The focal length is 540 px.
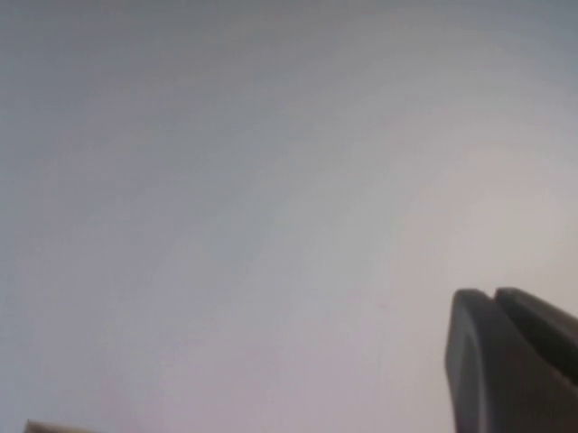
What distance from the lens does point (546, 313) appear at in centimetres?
9.8

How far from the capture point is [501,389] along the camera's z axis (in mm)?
71

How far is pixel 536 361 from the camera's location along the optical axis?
3.16 inches

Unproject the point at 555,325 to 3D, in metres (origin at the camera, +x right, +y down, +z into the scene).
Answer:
(0.046, 0.017, 0.093)

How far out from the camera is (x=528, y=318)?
0.097 meters

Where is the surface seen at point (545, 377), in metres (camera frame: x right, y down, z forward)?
(0.036, 0.021, 0.075)

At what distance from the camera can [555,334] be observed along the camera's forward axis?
0.091m

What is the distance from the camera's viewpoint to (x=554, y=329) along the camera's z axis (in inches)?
3.61

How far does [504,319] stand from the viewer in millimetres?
95

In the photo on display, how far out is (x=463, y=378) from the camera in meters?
0.105

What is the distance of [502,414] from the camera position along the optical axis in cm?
6.3
